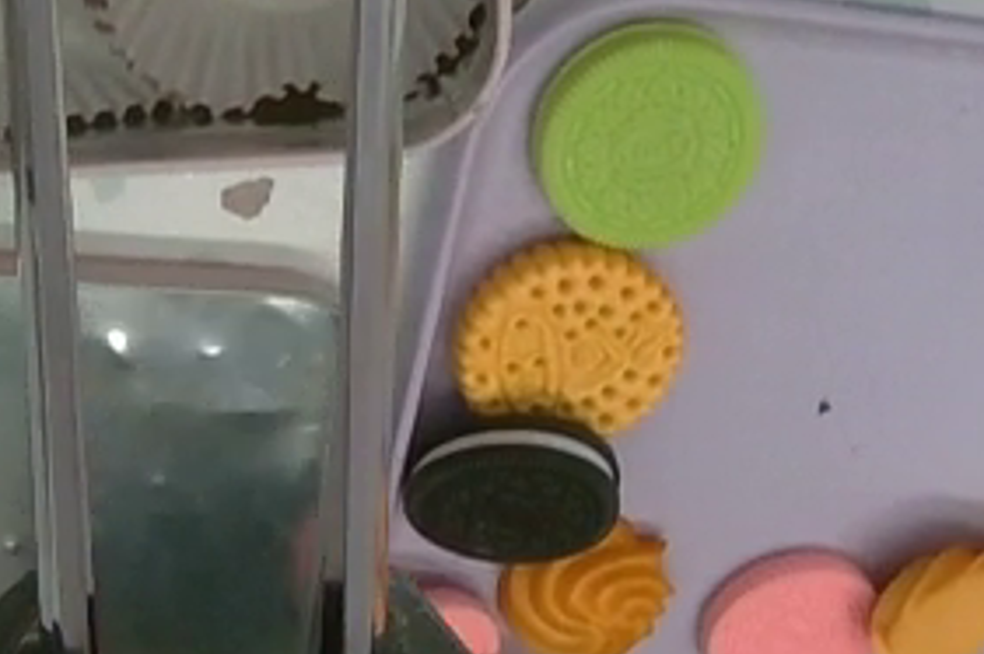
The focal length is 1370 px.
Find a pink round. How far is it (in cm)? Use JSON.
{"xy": [786, 624], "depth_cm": 33.2}
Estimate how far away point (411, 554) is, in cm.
32.1
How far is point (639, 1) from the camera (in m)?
0.25
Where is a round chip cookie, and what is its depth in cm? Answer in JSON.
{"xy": [569, 330], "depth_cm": 28.0}
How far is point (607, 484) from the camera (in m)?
0.28
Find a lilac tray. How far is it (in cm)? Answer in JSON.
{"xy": [926, 344], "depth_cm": 30.0}
